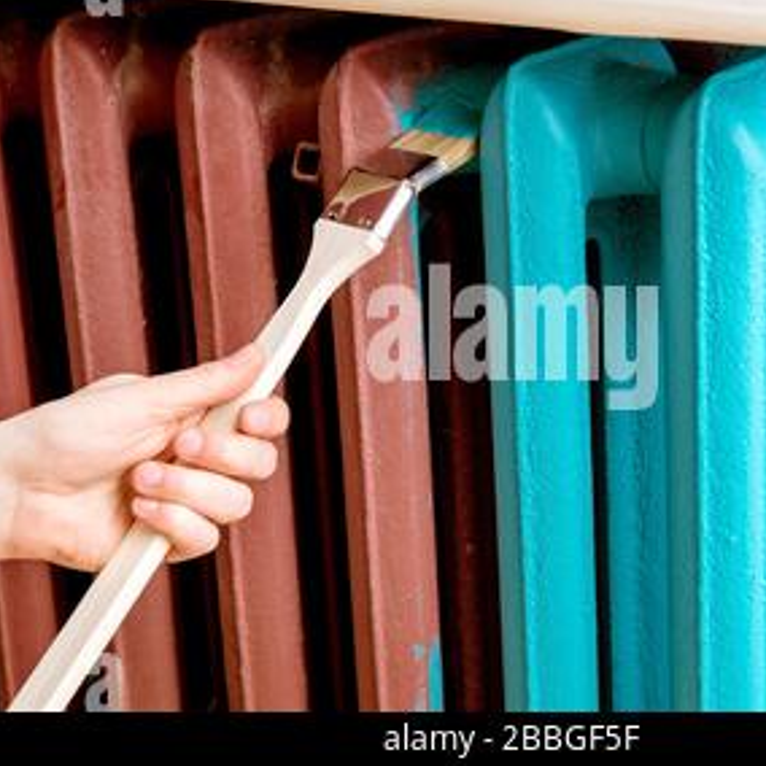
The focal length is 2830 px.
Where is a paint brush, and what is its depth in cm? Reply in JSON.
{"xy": [279, 343], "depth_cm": 110.1}
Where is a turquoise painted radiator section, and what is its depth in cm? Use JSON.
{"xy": [716, 381], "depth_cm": 111.3}
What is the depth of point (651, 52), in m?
1.178
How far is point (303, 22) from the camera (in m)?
1.226
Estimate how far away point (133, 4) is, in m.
1.254
